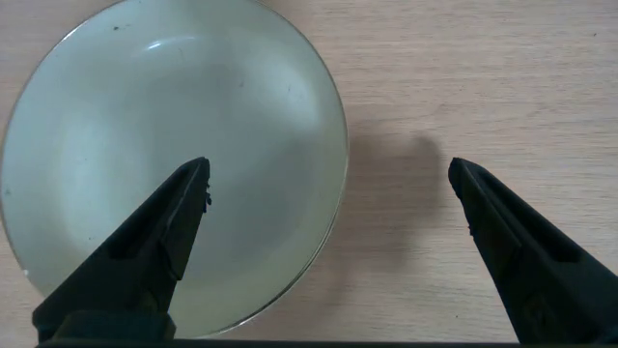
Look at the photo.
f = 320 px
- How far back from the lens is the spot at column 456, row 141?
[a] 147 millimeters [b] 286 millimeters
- a
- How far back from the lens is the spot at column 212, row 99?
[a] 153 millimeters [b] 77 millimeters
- a
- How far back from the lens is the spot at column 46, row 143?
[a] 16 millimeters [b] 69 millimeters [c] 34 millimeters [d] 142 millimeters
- d
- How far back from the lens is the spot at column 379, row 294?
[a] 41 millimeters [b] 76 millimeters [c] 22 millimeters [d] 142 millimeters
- d
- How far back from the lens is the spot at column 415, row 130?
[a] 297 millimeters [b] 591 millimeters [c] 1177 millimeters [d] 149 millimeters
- d
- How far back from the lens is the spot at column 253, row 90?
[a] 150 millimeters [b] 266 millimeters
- a
